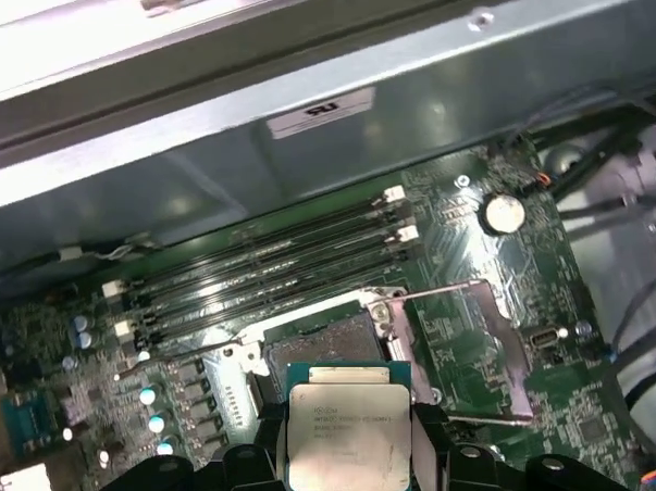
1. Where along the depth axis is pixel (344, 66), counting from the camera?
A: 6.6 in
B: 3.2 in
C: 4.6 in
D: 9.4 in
B: 3.2 in
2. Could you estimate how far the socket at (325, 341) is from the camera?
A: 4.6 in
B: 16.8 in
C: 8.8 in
C: 8.8 in
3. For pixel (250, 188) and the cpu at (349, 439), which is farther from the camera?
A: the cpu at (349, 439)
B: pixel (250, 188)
B: pixel (250, 188)
